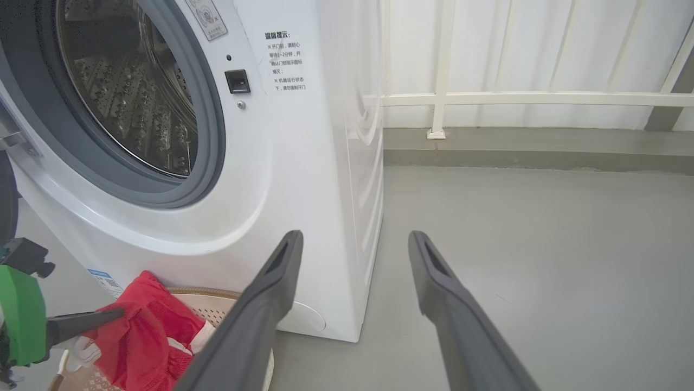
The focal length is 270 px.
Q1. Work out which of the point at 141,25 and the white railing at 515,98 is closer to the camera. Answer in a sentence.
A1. The point at 141,25 sits closer.

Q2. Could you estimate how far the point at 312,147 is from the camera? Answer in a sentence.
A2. It's roughly 25.9 cm from the lens.

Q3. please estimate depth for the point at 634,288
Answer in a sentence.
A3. It's roughly 49.5 cm from the lens.

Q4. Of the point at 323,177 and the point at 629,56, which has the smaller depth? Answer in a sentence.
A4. That would be the point at 323,177.

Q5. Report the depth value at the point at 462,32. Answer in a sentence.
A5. Its depth is about 89.9 cm.

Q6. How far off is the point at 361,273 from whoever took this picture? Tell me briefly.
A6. Looks like 43.4 cm.

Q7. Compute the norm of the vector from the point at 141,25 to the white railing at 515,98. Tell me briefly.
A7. Looks like 108.4 cm.

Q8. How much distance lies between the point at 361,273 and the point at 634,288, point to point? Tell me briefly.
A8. Best guess: 55.2 cm.

